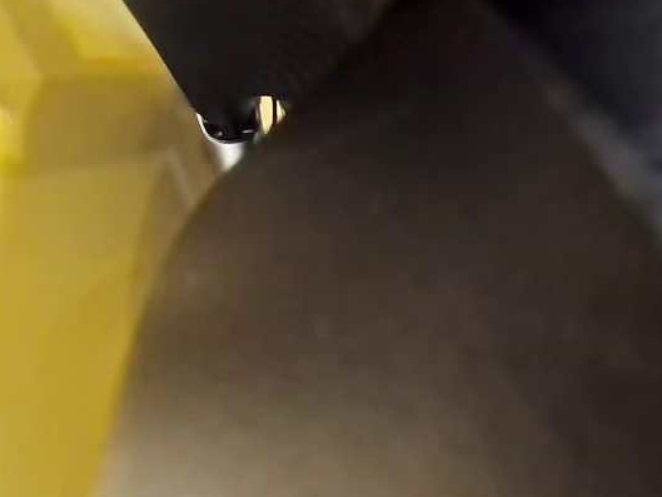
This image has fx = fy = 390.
Tell me the distance from the viewpoint to point x=483, y=174. In centimeters, please. Reply in plain English.
I'd estimate 5 centimetres.
Hey, which is nearer the camera, point x=152, y=384 or point x=507, y=389? Reply in plain English.
Point x=507, y=389, by the look of it.
how far between point x=513, y=114 and point x=152, y=384
In centimeters, please. Reply in plain English.
Just about 6 centimetres.
Tell me the distance from the viewpoint to point x=513, y=114. In centimeters, please. Reply in plain English.
Depth: 5 centimetres.
Need depth of point x=269, y=224 from the camera. In centimeters, please. Reply in plain English.
It's roughly 6 centimetres from the lens.
